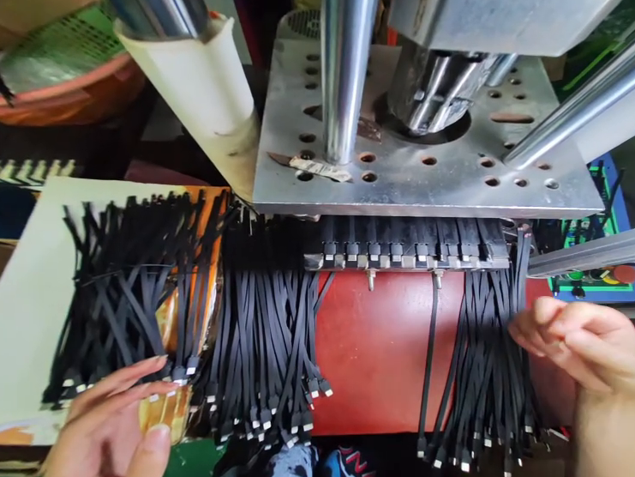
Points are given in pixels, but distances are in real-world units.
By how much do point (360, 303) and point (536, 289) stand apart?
25.6 centimetres

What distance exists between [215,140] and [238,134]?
0.86 inches

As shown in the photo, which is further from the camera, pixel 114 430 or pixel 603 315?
pixel 114 430

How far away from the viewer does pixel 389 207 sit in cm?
20.2

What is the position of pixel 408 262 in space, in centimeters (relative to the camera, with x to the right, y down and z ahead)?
(9.1, 3.1, 25.6)

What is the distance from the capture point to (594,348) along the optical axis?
0.166 meters

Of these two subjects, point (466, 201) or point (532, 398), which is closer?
point (466, 201)

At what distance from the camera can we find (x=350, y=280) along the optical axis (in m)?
0.347

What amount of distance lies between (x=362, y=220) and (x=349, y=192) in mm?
77

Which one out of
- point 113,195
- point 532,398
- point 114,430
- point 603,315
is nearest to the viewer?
point 603,315

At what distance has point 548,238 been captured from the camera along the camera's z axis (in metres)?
0.409

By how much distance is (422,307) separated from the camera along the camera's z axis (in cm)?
32.8

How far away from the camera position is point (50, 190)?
0.414 m

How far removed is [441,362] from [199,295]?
31.2 centimetres

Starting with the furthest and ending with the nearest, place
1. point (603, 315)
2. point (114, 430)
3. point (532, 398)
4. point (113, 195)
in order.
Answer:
1. point (113, 195)
2. point (532, 398)
3. point (114, 430)
4. point (603, 315)

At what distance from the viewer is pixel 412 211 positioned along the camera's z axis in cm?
19.9

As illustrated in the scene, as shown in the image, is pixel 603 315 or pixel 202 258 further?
pixel 202 258

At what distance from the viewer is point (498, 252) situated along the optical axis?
0.254 meters

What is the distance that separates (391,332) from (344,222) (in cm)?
19.3

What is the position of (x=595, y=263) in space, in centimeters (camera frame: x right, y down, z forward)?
(28.4, 3.3, 24.4)

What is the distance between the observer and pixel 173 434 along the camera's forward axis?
277 mm

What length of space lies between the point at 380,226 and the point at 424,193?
76 millimetres

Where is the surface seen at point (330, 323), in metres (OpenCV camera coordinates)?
(0.017, 0.139, 0.324)
